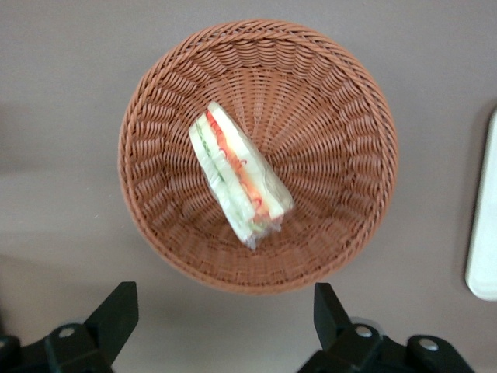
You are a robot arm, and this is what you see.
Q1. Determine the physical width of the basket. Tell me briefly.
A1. Best guess: 28.9 centimetres.

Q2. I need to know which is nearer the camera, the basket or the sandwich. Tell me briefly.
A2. the sandwich

